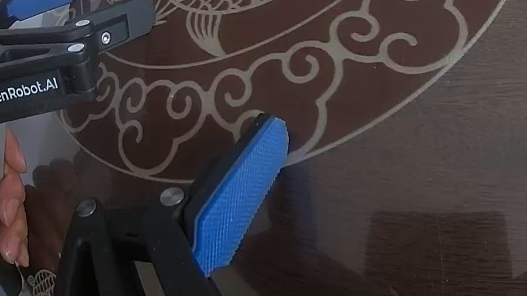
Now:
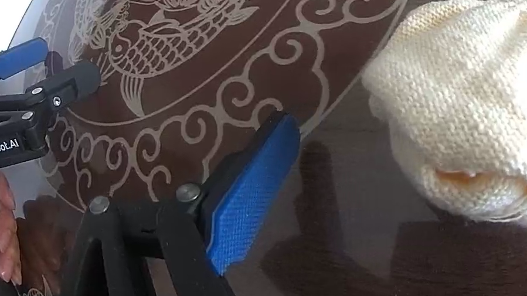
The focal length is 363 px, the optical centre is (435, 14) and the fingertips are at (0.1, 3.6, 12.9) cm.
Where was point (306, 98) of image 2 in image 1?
[443, 34]
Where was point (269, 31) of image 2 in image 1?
out of view
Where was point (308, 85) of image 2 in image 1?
[443, 22]
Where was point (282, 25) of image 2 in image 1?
out of view
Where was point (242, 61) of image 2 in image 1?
out of view
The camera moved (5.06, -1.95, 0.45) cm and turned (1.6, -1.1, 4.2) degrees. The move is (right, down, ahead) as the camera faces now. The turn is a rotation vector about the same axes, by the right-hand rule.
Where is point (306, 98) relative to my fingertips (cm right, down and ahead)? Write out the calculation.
Same point in image 1: (443, 34)
Lens distortion: small
With the camera's turn undone = (443, 34) rotated by (-1.6, 1.1, -4.2) degrees = (452, 43)
Parallax in x = 452 - 306 = 146 px
Pixels from centre = 452 - 435 = 17 px
Depth = (focal length * move right - pixels from centre * move ahead) / parallax = (363 * 5.06 - 17 * 0.45) / 146 = (1836.78 - 7.65) / 146 = 1829.13 / 146 = 12.5 cm
Right of the camera: about -4.8 cm
Down from the camera: about 3.1 cm
Offset = (right, down, depth) - fingertips = (-4.8, 3.1, 12.5) - (0.1, 3.6, 12.9) = (-4.9, -0.5, -0.4) cm
If I closed now, would that point be between the fingertips? maybe
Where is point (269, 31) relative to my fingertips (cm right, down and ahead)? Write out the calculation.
Same point in image 1: out of view, so can't triangulate
Depth: about 13.7 cm
Right of the camera: about -6.8 cm
Down from the camera: about 0.7 cm
Offset = (right, down, depth) - fingertips = (-6.8, 0.7, 13.7) - (0.1, 3.6, 12.9) = (-6.9, -2.9, 0.8) cm
If I closed now, would that point be between the fingertips? no
